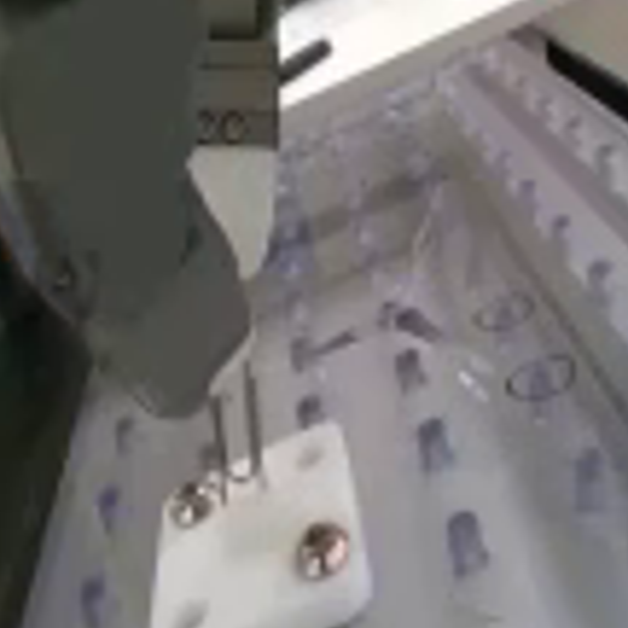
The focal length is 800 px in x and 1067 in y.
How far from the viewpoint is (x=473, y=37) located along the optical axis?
63.6 cm

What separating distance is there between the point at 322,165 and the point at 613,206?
132 mm

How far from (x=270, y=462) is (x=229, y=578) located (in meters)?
0.03

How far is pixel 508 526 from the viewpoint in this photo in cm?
14.4

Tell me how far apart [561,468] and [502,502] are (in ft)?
0.04

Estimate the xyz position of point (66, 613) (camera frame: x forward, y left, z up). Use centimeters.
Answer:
(17.1, 5.0, -4.5)

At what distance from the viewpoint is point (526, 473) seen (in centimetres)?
15.2

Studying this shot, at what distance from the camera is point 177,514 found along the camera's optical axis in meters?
0.17

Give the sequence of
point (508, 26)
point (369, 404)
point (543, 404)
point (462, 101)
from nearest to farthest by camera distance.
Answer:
point (543, 404) → point (369, 404) → point (462, 101) → point (508, 26)

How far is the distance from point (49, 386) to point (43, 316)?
0.152ft

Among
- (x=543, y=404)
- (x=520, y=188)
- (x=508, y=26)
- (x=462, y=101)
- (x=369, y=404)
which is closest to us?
(x=543, y=404)

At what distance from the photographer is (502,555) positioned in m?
0.14

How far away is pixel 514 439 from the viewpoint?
0.524 feet

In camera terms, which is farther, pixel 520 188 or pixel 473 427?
pixel 520 188

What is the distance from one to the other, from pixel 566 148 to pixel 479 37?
16.43 inches

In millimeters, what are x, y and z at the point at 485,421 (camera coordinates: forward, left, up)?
(167, -36, -16)

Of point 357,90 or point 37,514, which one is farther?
point 357,90

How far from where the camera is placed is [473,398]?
17.3cm

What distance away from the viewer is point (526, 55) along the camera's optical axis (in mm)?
317

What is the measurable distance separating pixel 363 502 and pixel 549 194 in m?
0.10

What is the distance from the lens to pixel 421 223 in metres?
0.24

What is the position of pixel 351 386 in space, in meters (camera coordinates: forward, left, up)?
(0.194, -0.009, -0.013)

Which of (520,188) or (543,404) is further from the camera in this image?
(520,188)
